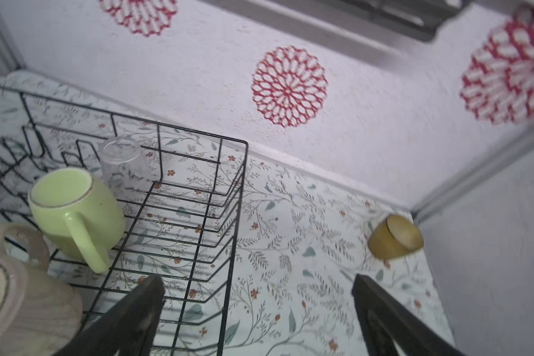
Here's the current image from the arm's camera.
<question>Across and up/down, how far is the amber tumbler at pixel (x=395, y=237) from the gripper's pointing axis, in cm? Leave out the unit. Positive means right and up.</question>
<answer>[25.2, -17.4]</answer>
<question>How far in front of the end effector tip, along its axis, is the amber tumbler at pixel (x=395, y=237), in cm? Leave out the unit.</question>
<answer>21.0</answer>
